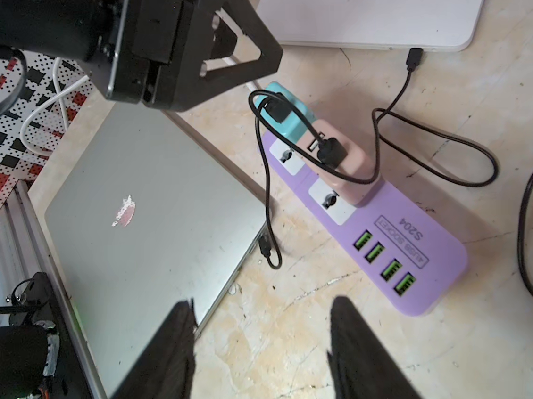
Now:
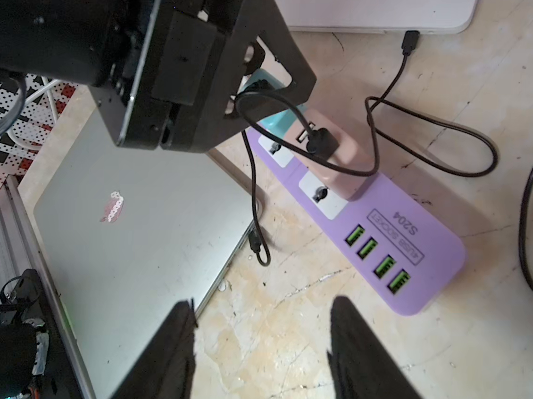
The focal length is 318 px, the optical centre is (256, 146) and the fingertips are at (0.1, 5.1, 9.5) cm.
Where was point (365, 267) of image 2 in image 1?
[373, 271]
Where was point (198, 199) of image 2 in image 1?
[210, 205]
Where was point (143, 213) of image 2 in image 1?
[154, 217]
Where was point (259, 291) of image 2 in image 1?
[268, 294]
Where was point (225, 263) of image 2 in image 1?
[235, 267]
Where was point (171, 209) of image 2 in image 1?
[183, 214]
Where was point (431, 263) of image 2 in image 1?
[435, 267]
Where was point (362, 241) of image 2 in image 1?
[369, 246]
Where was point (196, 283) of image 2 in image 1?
[207, 286]
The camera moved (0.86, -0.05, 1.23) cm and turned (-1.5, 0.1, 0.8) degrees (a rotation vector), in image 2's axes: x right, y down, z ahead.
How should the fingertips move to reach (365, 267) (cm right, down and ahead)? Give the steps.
In image 1: (373, 271)
Lens distortion: small
Without the rotation = (373, 271) rotated by (1.5, -0.1, -0.8) degrees = (373, 260)
Disparity in x = 373 - 365 = 8 px, too small to triangulate
Depth ≈ 17.6 cm
Right of the camera ≈ 6.1 cm
Down from the camera ≈ 6.3 cm
From the fingertips = (right, down, depth) - fingertips = (6.1, 6.3, 17.6) - (0.1, 5.1, 9.5) = (6.0, 1.2, 8.1) cm
Between the fingers? no
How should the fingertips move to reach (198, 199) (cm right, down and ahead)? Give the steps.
In image 1: (210, 205)
Lens distortion: small
Without the rotation = (210, 205) rotated by (1.5, -0.1, -0.8) degrees = (210, 197)
Disparity in x = 210 - 198 = 12 px
Pixels from centre = 210 - 256 = -46 px
Depth = (focal length * move right - pixels from centre * move ahead) / disparity = (318 * 0.86 - (-46) * 1.23) / 12 = (273.48 - (-56.58)) / 12 = 330.06 / 12 = 27.5 cm
Right of the camera ≈ -5.0 cm
Down from the camera ≈ 4.3 cm
From the fingertips = (right, down, depth) - fingertips = (-5.0, 4.3, 27.5) - (0.1, 5.1, 9.5) = (-5.1, -0.8, 18.0) cm
Between the fingers? no
